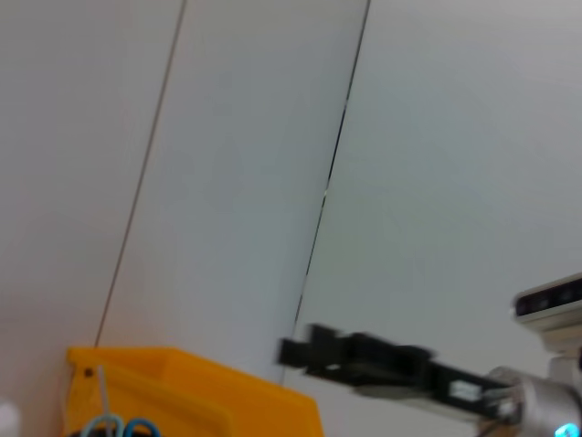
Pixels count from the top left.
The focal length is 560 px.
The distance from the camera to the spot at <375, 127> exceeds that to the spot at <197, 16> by 32 cm.
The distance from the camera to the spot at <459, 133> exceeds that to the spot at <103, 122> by 35 cm.
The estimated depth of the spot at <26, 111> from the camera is 45 cm.
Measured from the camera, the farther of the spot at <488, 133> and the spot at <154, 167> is the spot at <488, 133>.
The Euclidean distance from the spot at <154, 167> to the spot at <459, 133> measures 51 cm.
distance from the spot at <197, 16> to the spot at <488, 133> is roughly 48 cm
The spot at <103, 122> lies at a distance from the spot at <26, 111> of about 8 cm.
